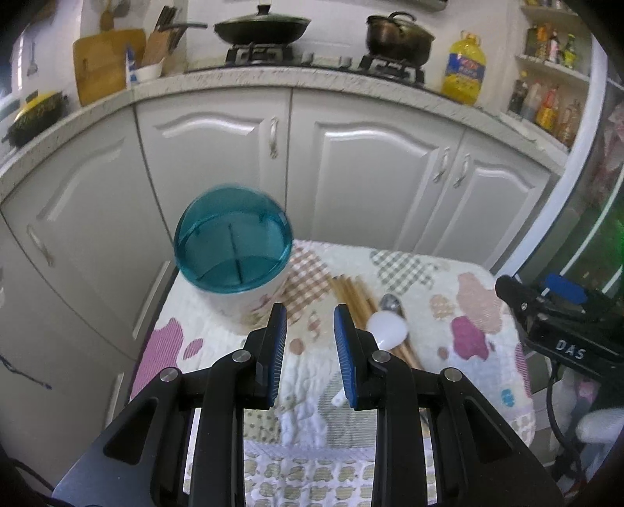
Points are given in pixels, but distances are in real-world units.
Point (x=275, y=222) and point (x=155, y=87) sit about 53 cm from each other.
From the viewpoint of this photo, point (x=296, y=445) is 20 cm away.
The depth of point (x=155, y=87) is 39 cm.
